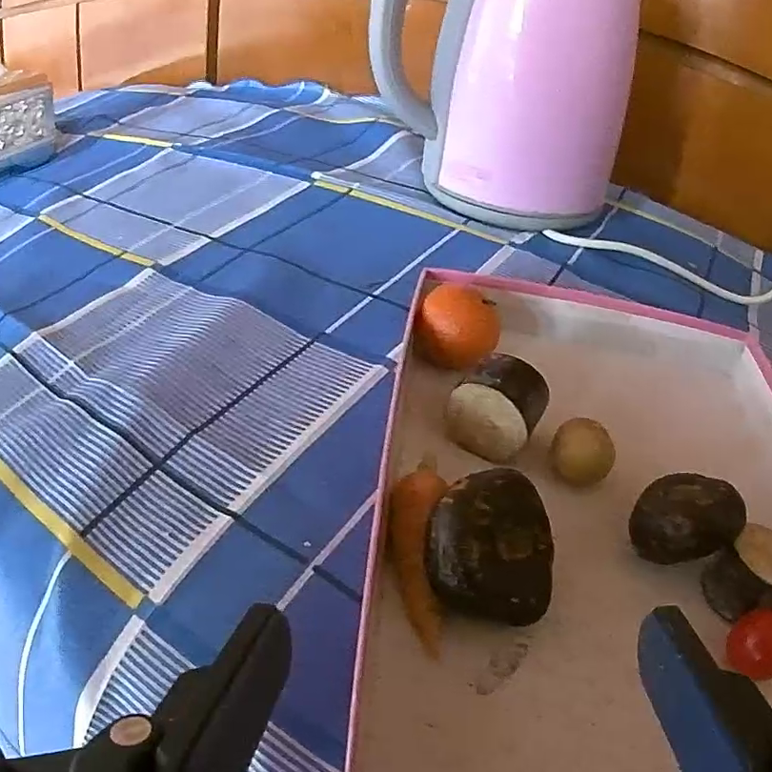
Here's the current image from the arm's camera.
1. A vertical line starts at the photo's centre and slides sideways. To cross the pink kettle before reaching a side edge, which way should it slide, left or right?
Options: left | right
right
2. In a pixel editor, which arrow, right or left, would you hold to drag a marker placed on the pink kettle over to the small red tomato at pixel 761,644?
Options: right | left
right
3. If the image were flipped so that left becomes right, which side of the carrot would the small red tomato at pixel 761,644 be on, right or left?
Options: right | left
left
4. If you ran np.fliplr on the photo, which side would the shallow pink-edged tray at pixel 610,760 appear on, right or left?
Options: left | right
left
